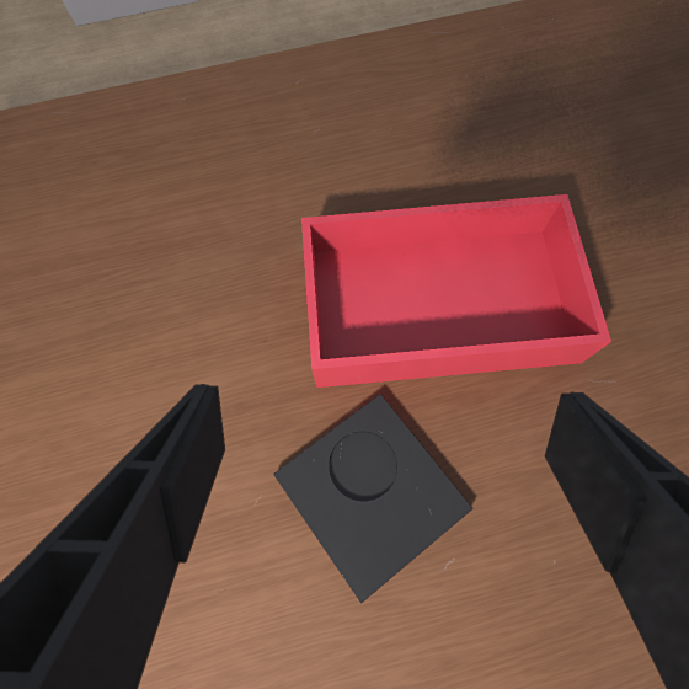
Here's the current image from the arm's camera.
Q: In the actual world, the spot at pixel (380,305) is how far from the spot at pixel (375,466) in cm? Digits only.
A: 11
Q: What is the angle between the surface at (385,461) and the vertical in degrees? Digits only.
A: 90
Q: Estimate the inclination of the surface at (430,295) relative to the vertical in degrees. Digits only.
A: 90
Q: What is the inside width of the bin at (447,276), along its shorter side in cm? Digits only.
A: 9
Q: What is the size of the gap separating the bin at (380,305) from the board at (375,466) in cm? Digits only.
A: 1
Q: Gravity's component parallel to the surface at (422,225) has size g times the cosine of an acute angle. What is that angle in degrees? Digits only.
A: 0
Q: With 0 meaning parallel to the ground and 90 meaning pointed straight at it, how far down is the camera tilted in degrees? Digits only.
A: 70
